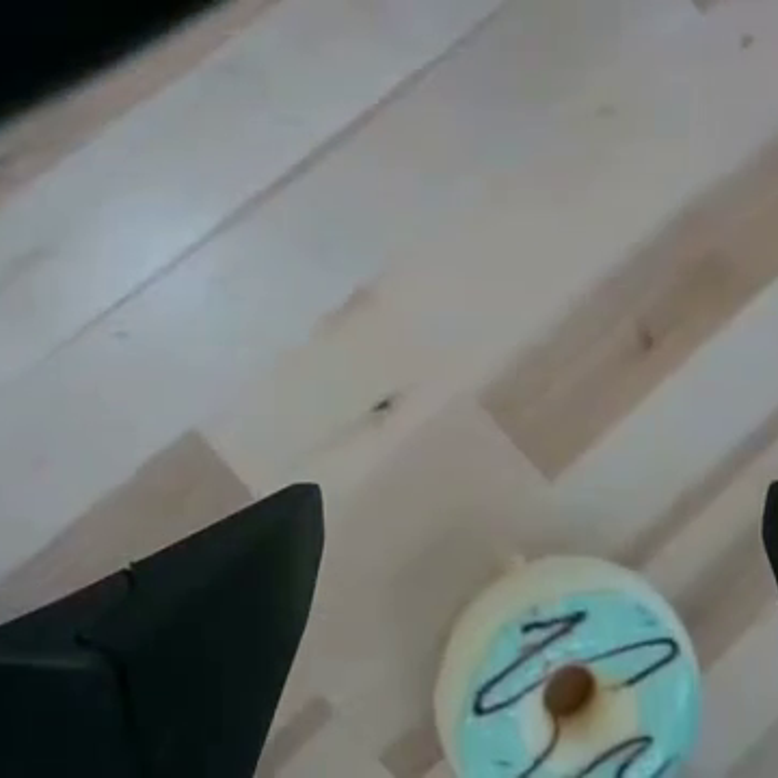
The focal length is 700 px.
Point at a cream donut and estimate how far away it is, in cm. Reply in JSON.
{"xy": [565, 692], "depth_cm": 22.5}
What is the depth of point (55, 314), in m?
0.211
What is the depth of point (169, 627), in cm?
6.5
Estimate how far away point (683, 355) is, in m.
0.247
